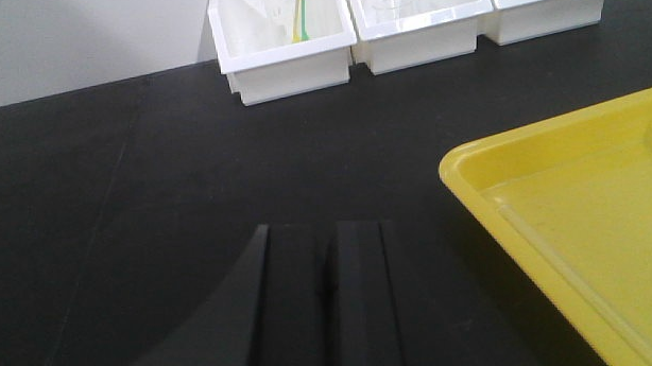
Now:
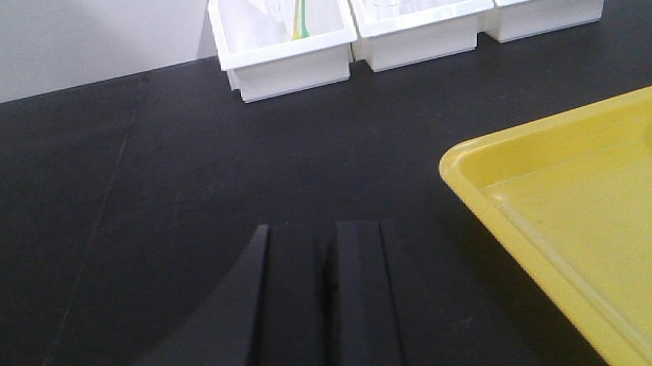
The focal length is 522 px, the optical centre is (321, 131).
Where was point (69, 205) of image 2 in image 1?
[69, 208]
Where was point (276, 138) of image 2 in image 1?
[276, 141]
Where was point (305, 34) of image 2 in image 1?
[304, 37]
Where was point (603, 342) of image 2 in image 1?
[603, 343]
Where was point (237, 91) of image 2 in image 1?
[237, 94]
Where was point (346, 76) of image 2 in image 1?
[346, 79]
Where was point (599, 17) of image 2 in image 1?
[598, 19]
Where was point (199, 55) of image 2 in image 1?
[198, 58]
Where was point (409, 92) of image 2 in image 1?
[409, 95]
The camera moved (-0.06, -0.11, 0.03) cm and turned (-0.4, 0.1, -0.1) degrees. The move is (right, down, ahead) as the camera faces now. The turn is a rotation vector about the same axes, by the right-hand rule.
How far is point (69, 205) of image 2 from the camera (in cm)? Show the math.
In image 1: (69, 208)
Lens distortion: small
Corrected for the turn = (69, 208) rotated by (0.4, -0.1, 0.1) degrees = (68, 204)
Parallax in x = 68 - 69 = -1 px, too small to triangulate
Depth by eye ≈ 49.2 cm
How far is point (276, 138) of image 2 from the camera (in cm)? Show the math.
In image 1: (276, 141)
Lens distortion: small
Corrected for the turn = (276, 141) rotated by (0.4, -0.1, 0.1) degrees = (275, 137)
Parallax in x = 275 - 276 = -1 px, too small to triangulate
Depth by eye ≈ 53.4 cm
